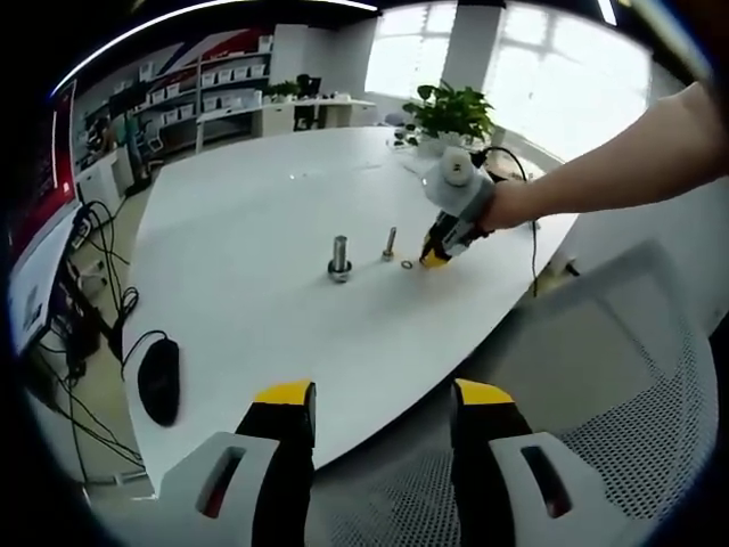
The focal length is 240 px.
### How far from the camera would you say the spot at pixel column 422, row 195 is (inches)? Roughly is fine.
roughly 24 in

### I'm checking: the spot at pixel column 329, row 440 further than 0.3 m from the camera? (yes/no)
no

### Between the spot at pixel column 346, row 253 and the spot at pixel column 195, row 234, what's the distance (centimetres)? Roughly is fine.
roughly 32 cm

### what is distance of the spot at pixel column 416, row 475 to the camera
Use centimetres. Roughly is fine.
roughly 18 cm

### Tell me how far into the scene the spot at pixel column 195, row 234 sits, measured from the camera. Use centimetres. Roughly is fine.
roughly 38 cm

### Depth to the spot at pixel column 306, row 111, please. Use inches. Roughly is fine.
roughly 124 in

